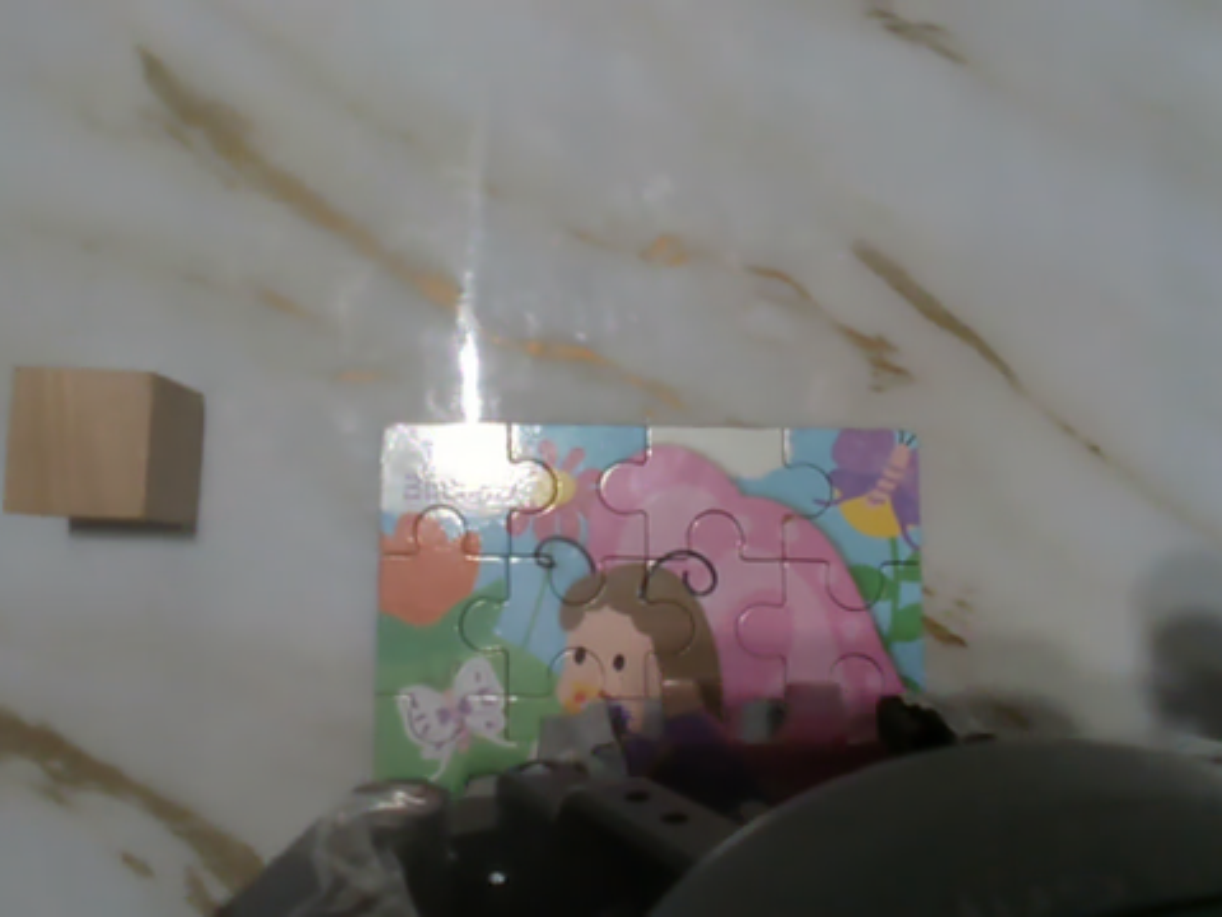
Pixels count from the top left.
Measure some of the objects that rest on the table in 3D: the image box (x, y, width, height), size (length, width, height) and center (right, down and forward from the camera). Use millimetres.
1. wooden cube: [5, 367, 199, 163], [32, 30, 29], [-106, -1, 243] mm

